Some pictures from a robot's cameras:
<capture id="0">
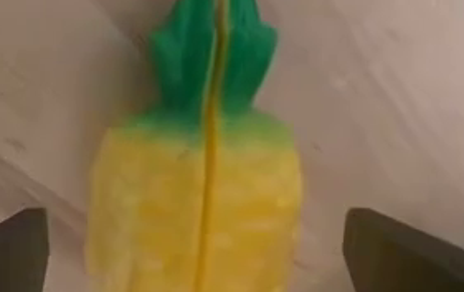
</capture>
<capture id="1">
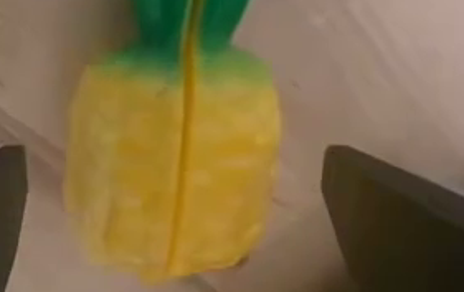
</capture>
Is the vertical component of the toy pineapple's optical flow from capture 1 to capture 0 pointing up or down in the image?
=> down
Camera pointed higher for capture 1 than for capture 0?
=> no
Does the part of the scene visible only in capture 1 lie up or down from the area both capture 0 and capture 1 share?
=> down
